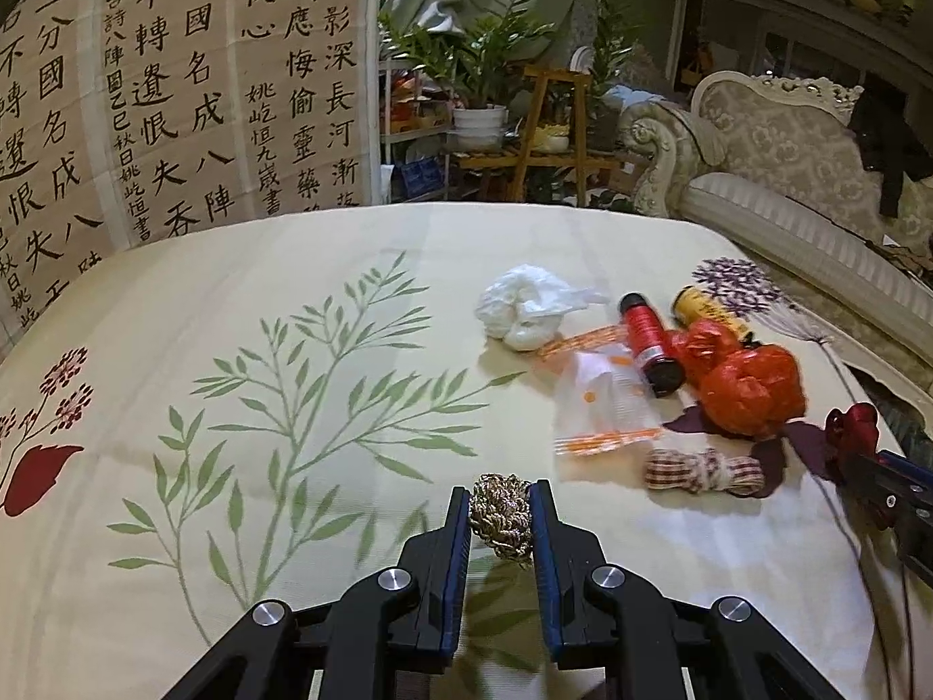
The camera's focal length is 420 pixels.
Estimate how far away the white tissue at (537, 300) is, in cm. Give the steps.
Real size ≈ 3.7 cm
Edges: (514, 267), (557, 330)
Apparent size = sqrt((557 - 514)^2 + (330 - 267)^2) = 76 px
Depth = focal length * real size / apparent size = 420 * 3.7 / 76 = 20.4 cm
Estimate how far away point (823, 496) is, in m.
0.156
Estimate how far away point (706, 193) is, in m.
1.251
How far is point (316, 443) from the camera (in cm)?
16.4
